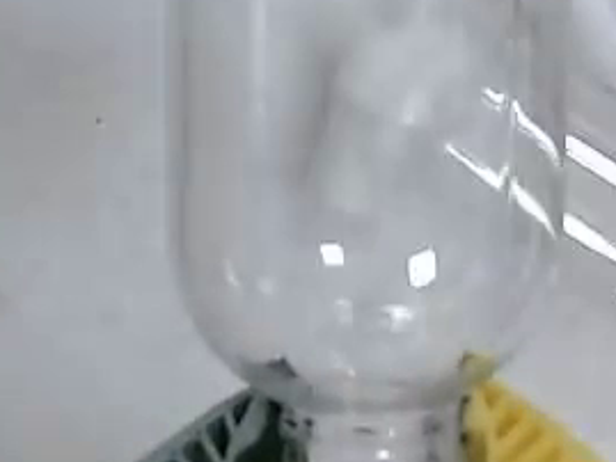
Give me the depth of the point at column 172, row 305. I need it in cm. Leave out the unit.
24.8

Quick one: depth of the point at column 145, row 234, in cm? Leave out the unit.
24.6

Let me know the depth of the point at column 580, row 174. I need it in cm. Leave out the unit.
22.5

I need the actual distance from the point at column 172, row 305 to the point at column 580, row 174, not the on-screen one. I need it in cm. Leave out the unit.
10.0

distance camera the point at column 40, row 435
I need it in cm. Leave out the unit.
26.0

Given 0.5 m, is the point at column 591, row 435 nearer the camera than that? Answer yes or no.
Yes

